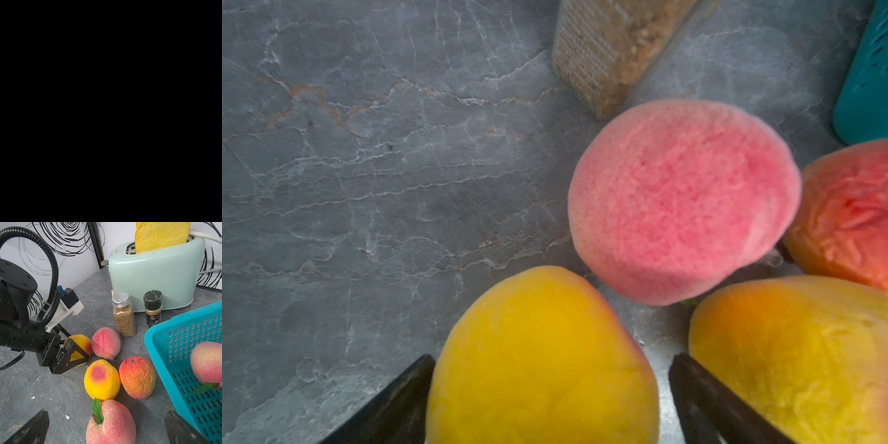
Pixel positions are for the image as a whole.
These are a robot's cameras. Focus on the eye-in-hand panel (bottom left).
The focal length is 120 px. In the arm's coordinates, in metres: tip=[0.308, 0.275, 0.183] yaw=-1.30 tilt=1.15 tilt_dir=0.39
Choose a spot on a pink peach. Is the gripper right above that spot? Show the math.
Pink peach: at (113, 427)
Where the gripper would land: (129, 420)
Gap right in the image: about -0.022 m
Gap up in the image: about -0.008 m
Image right, in the arm's axes = (cos(yaw), sin(yaw)) = (cos(-1.30), sin(-1.30)) = (0.267, -0.964)
Image up, in the arm's axes = (-sin(yaw), cos(yaw)) = (0.964, 0.267)
Move = gap right * image right + gap up * image up = -0.022 * (0.267, -0.964) + (-0.008) * (0.964, 0.267) = (-0.014, 0.019) m
Target = tip + move = (0.308, 0.275) + (-0.014, 0.019) = (0.294, 0.294) m
Length of the move = sqrt((-0.014)^2 + 0.019^2) = 0.024 m
Lined up (within 0.02 m)? 0.024 >= 0.02, so no
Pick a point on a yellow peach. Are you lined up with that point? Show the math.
Yellow peach: at (80, 339)
Where the gripper would land: (129, 420)
Gap right in the image: about -0.111 m
Gap up in the image: about 0.167 m
Image right, in the arm's axes = (cos(yaw), sin(yaw)) = (cos(-1.30), sin(-1.30)) = (0.267, -0.964)
Image up, in the arm's axes = (-sin(yaw), cos(yaw)) = (0.964, 0.267)
Move = gap right * image right + gap up * image up = -0.111 * (0.267, -0.964) + 0.167 * (0.964, 0.267) = (0.131, 0.152) m
Target = tip + move = (0.308, 0.275) + (0.131, 0.152) = (0.439, 0.427) m
Length of the move = sqrt(0.131^2 + 0.152^2) = 0.201 m
Lined up (within 0.02 m)? 0.201 >= 0.02, so no
